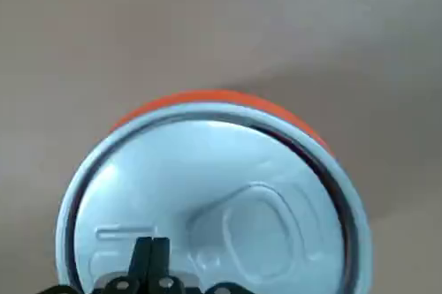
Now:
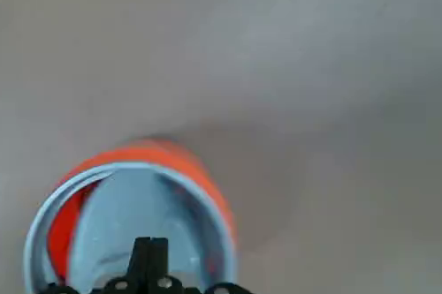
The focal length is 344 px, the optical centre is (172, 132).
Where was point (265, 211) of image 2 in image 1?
[375, 188]
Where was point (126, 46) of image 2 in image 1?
out of view
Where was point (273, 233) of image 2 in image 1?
[385, 217]
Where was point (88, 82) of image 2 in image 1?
[144, 21]
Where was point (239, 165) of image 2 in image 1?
[340, 126]
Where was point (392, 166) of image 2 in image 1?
out of view
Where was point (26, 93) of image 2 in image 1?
[70, 37]
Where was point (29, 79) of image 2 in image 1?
[73, 19]
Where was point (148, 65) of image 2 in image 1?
out of view
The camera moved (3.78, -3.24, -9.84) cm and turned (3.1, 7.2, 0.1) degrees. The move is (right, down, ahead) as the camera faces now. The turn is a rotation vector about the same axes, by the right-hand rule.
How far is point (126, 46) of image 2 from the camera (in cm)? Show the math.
Same point in image 1: out of view, so can't triangulate
Depth ≈ 46.9 cm
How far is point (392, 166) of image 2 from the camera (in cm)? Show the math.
Same point in image 1: out of view, so can't triangulate
Depth ≈ 47.2 cm
